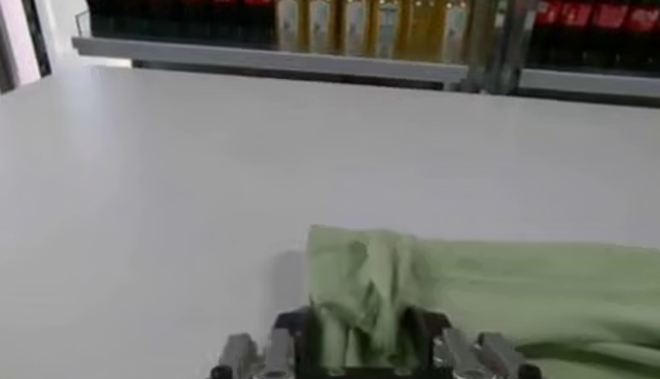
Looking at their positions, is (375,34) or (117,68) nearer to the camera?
(117,68)

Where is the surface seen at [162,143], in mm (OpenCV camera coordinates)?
(-151, -42, 422)

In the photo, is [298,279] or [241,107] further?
[241,107]

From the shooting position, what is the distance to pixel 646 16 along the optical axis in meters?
0.988

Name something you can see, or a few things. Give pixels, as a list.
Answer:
- bunched green cloth (364, 296)

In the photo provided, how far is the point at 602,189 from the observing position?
395 millimetres

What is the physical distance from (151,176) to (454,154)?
0.269 metres

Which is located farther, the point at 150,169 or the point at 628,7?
the point at 628,7

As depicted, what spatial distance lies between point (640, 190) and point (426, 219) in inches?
8.14

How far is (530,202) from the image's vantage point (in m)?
0.369

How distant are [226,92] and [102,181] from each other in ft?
0.742

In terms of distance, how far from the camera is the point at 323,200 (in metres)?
0.352

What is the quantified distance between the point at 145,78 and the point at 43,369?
0.439 meters

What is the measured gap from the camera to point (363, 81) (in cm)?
121.7

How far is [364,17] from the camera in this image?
1.019 m

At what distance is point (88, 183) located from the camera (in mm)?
353

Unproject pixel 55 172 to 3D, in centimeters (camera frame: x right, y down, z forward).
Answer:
(-21.5, -1.3, 36.4)

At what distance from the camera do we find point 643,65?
1.041 meters
